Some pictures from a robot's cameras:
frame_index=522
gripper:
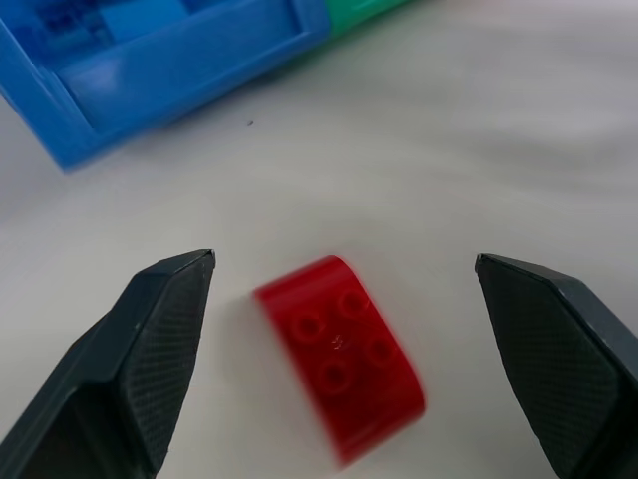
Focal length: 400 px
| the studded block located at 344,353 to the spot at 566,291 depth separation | 1.6 in. |
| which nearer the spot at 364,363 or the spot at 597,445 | The spot at 597,445. |
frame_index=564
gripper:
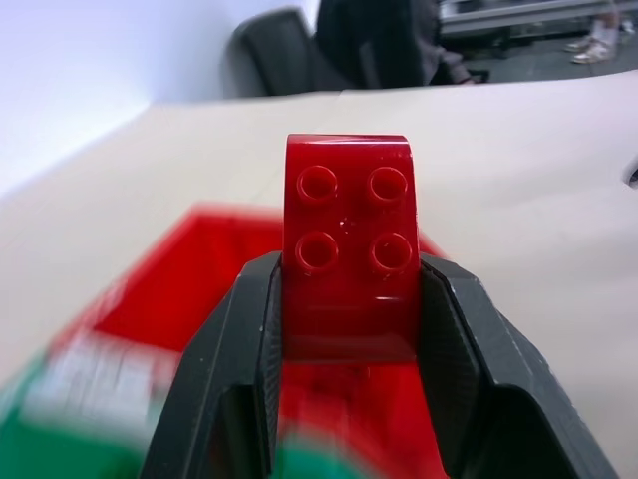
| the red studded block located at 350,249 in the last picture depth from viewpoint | 3.5 in. |
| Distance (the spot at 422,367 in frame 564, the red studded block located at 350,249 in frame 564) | 1.2 in. |
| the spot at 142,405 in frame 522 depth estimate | 2.4 in. |
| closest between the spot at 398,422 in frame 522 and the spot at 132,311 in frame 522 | The spot at 132,311 in frame 522. |
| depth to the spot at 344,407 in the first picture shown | 4.1 in. |
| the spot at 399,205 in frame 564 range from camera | 3.6 in. |
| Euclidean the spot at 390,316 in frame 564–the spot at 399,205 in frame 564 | 1.0 in. |
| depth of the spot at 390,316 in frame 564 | 3.4 in. |
